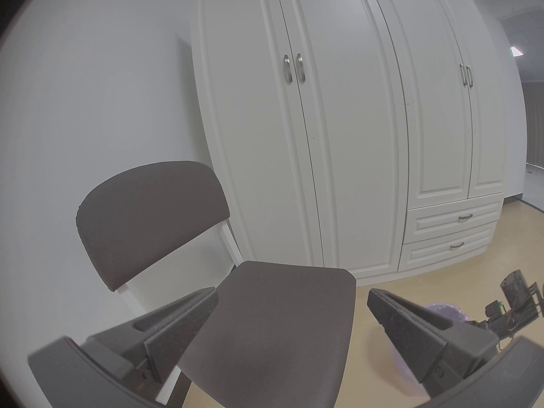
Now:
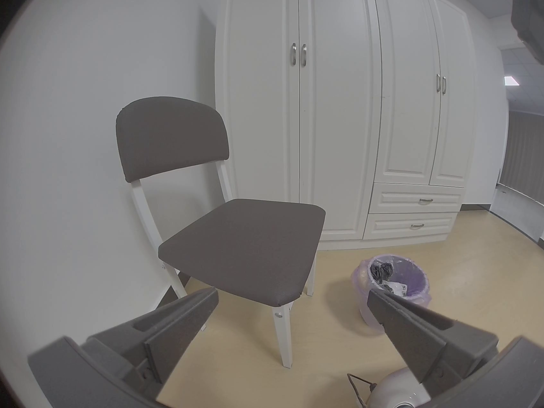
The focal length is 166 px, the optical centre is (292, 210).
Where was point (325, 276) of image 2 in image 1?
[358, 323]
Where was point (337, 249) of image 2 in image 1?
[370, 284]
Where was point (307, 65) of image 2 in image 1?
[307, 79]
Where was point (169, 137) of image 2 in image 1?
[144, 223]
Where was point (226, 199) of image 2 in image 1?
[236, 262]
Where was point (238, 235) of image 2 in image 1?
[248, 340]
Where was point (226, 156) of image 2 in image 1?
[227, 216]
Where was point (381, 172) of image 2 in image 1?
[415, 196]
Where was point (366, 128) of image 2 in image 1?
[392, 147]
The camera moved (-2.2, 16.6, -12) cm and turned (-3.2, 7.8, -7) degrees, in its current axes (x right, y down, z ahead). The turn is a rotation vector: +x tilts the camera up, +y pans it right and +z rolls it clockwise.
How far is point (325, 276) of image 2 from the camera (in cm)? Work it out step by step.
Same point in image 1: (358, 323)
Lens distortion: too large to triangulate
Depth by eye ≈ 82.6 cm
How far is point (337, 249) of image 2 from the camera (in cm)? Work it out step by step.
Same point in image 1: (370, 284)
Lens distortion: too large to triangulate
Depth by eye ≈ 102.6 cm
